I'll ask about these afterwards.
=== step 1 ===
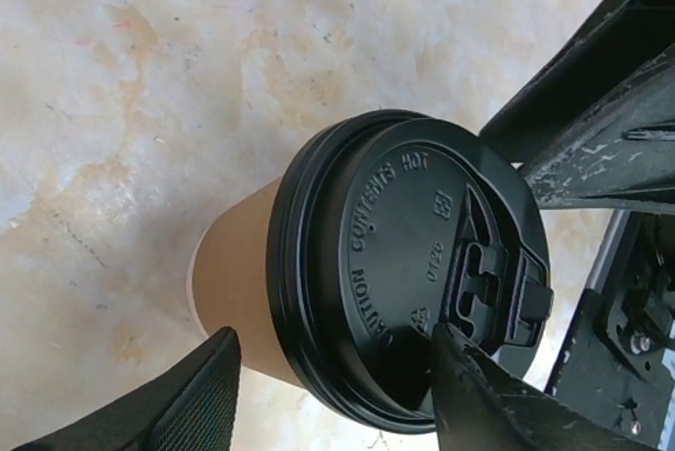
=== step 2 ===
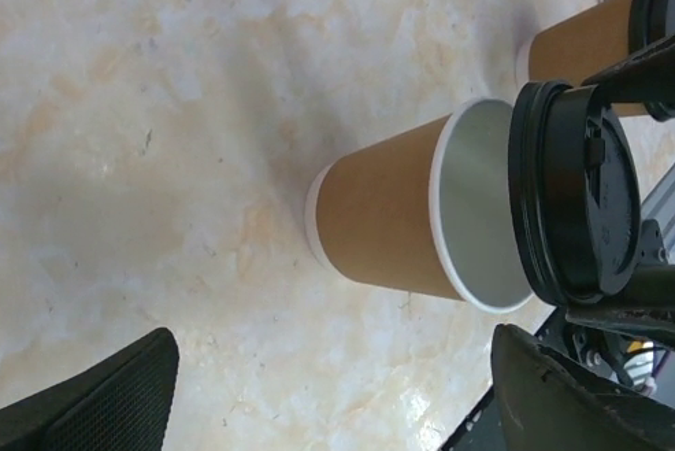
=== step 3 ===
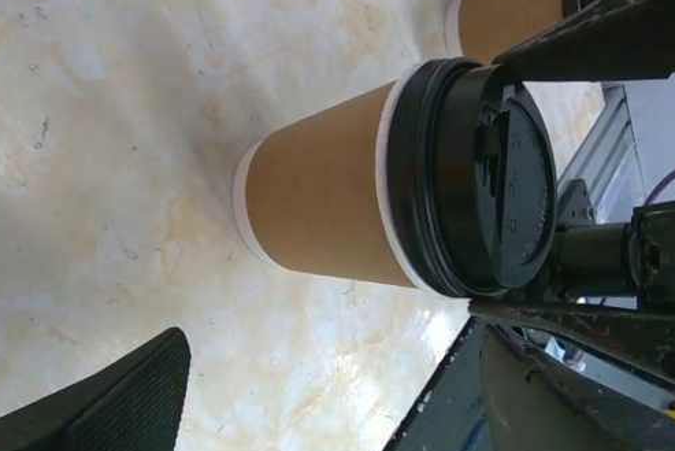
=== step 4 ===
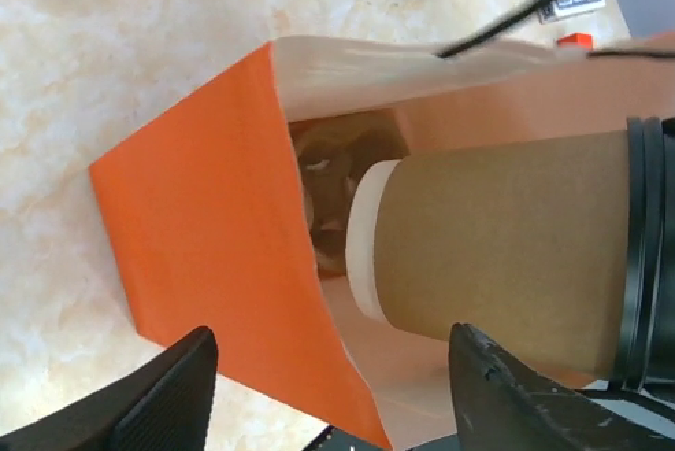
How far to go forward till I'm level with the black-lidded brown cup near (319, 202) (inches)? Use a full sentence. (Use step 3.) Only counting the approach direction, the black-lidded brown cup near (319, 202) is forward of the fingertip plane by 2.9 inches.
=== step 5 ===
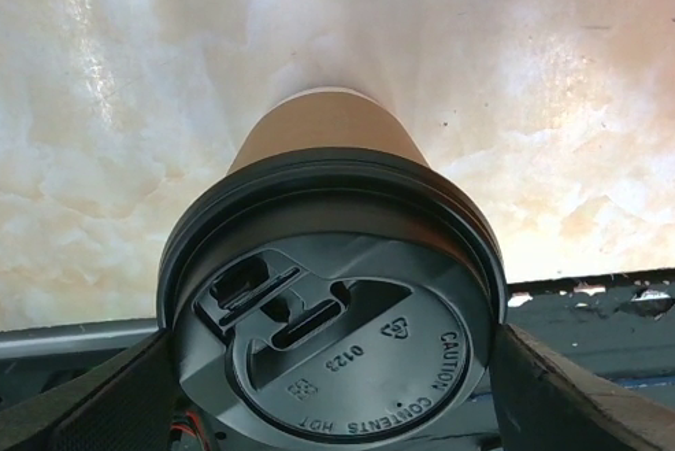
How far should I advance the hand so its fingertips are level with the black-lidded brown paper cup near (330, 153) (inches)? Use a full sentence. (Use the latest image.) The forward offset of the black-lidded brown paper cup near (330, 153) from the gripper's fingertips along the tool axis is 0.7 inches.
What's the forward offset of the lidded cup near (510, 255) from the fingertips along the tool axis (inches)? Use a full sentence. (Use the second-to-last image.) Along where the gripper points, the separation between its tips and the lidded cup near (510, 255) is 1.3 inches.
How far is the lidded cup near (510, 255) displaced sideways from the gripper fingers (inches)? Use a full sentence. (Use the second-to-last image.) The lateral move that lines the hand up with the lidded cup near (510, 255) is 2.0 inches right.
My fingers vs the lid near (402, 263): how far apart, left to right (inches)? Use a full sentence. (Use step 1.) To line the gripper up with the lid near (402, 263), it needs to move 0.6 inches right.
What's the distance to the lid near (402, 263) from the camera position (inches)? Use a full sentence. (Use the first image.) Seen from the camera, the lid near (402, 263) lies at a depth of 5.7 inches.
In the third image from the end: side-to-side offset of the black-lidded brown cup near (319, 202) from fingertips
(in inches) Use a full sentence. The horizontal offset in the image from the tool tip to the black-lidded brown cup near (319, 202) is 0.2 inches left.
